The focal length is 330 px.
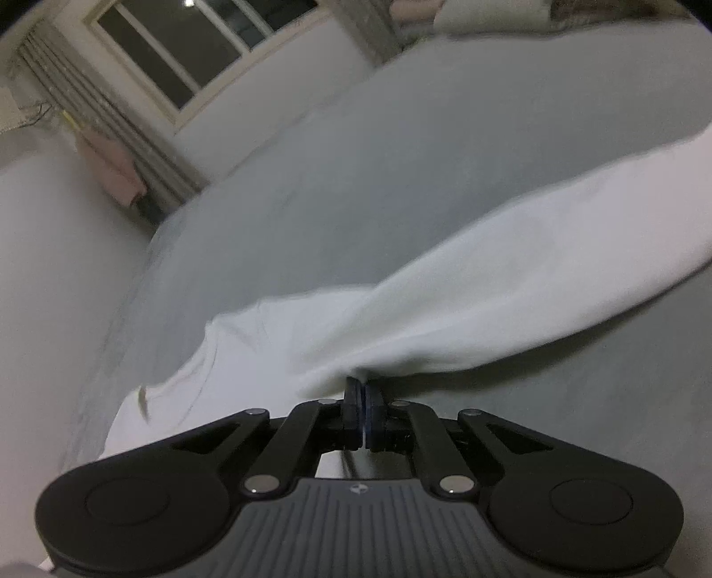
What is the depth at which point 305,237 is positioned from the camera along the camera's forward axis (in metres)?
0.337

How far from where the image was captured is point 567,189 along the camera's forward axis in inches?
6.24

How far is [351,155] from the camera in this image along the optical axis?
0.433 meters

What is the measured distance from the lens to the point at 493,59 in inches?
17.03

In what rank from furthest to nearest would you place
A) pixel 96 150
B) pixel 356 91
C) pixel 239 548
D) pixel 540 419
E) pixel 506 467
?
pixel 96 150 → pixel 356 91 → pixel 540 419 → pixel 506 467 → pixel 239 548

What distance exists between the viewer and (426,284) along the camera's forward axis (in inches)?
6.45

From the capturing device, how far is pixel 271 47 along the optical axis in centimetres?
166.7

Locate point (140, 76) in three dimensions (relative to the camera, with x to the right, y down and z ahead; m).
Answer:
(-1.564, -1.657, 1.554)

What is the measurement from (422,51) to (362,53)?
1.330 meters

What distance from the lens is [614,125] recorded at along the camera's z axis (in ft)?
0.588

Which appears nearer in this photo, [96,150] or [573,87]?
[573,87]

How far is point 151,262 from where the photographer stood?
92.7 cm

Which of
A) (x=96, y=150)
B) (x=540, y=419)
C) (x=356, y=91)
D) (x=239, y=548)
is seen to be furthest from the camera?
(x=96, y=150)

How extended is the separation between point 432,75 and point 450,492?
698 mm

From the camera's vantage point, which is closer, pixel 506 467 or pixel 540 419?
pixel 506 467

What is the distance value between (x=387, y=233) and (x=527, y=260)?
12.9 centimetres

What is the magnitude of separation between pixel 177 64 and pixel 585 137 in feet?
8.613

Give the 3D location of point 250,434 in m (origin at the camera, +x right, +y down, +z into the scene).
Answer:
(-0.028, 0.033, 0.080)

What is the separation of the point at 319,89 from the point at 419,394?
2.340 meters

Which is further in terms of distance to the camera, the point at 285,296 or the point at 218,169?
the point at 218,169

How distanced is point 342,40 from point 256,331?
2322mm

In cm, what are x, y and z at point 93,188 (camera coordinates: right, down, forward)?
(-190.2, -85.0, 169.9)

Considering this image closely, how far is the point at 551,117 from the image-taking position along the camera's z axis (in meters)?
0.234
